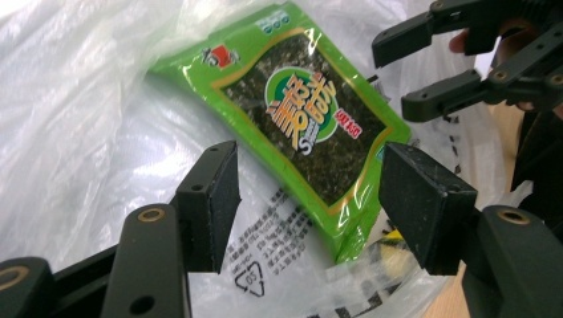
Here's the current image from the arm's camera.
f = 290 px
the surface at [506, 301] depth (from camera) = 53 millimetres
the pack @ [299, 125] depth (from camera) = 170 millimetres
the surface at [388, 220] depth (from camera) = 180 millimetres
